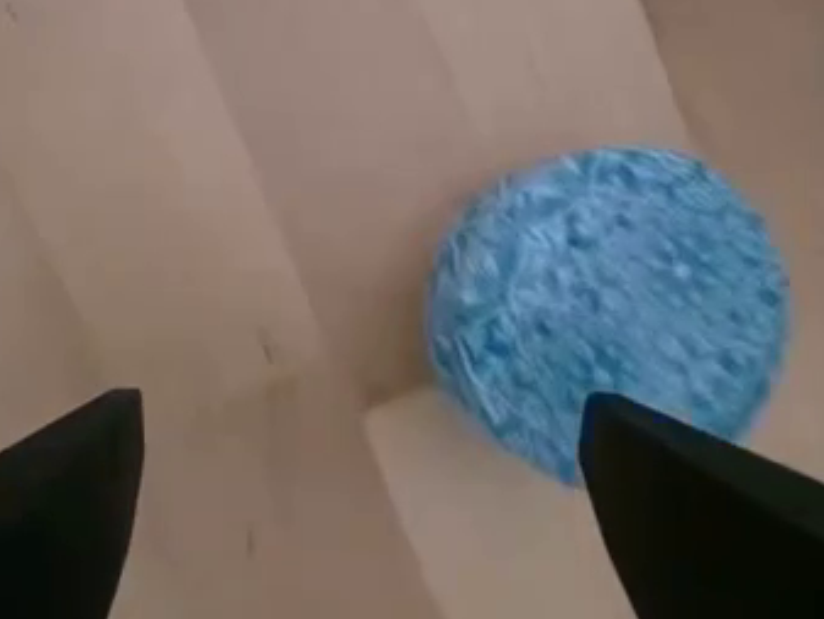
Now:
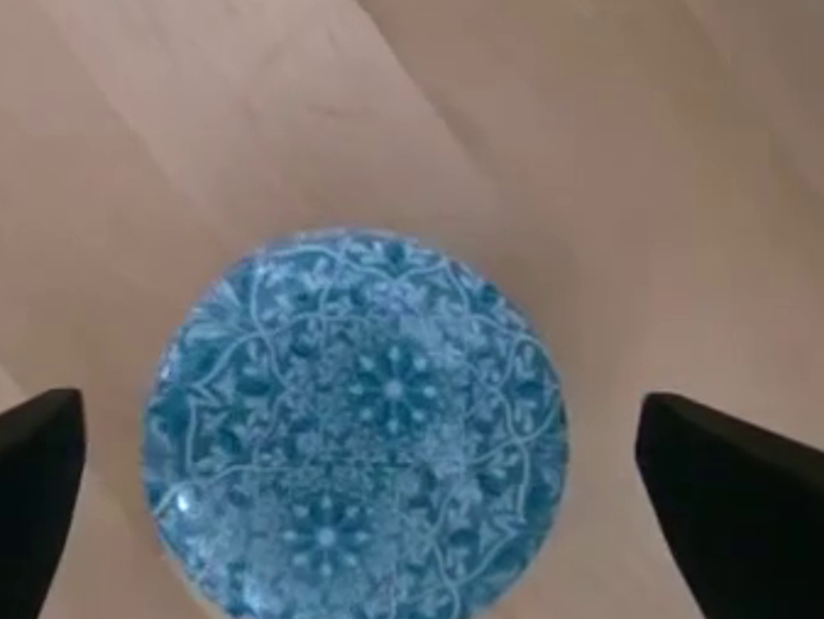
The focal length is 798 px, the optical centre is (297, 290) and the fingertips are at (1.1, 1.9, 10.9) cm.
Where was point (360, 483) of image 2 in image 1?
[639, 342]
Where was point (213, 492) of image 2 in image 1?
[525, 321]
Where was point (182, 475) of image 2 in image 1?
[502, 301]
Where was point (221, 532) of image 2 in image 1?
[522, 356]
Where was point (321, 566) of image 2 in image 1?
[590, 403]
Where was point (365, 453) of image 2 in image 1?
[648, 318]
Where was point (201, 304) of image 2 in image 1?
[545, 171]
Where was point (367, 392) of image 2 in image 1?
[663, 269]
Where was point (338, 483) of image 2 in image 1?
[624, 337]
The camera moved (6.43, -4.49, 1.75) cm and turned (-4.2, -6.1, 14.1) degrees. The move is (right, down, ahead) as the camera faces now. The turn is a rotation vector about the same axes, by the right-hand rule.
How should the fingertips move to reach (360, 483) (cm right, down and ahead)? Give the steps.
In image 1: (639, 342)
Lens distortion: small
Corrected for the turn = (639, 342) rotated by (4.2, 6.1, -14.1) degrees = (740, 185)
Disparity in x = 740 - 360 = 380 px
Pixels from centre = 740 - 297 = 443 px
Depth = (focal length · move right - pixels from centre · move ahead) / disparity = (798 · 6.43 - 443 · 1.75) / 380 = (5131.14 - 775.25) / 380 = 4355.89 / 380 = 11.5 cm
Right of the camera = (x - centre x) · depth / focal length = (360 - 297) · 11.5 / 798 = 0.9 cm
Down from the camera = (y - centre y) · depth / focal length = (483 - 290) · 11.5 / 798 = 2.8 cm
From the fingertips = (right, down, depth) - fingertips = (0.9, 2.8, 11.5) - (1.1, 1.9, 10.9) = (-0.2, 0.9, 0.6) cm
Between the fingers? maybe
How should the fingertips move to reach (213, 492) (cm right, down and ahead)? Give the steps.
In image 1: (525, 321)
Lens distortion: small
Corrected for the turn = (525, 321) rotated by (4.2, 6.1, -14.1) degrees = (613, 194)
Disparity in x = 613 - 213 = 400 px
Pixels from centre = 613 - 297 = 316 px
Depth = (focal length · move right - pixels from centre · move ahead) / disparity = (798 · 6.43 - 316 · 1.75) / 400 = (5131.14 - 553) / 400 = 4578.14 / 400 = 11.4 cm
Right of the camera = (x - centre x) · depth / focal length = (213 - 297) · 11.4 / 798 = -1.2 cm
Down from the camera = (y - centre y) · depth / focal length = (492 - 290) · 11.4 / 798 = 2.9 cm
From the fingertips = (right, down, depth) - fingertips = (-1.2, 2.9, 11.4) - (1.1, 1.9, 10.9) = (-2.3, 1.0, 0.5) cm
Between the fingers? maybe
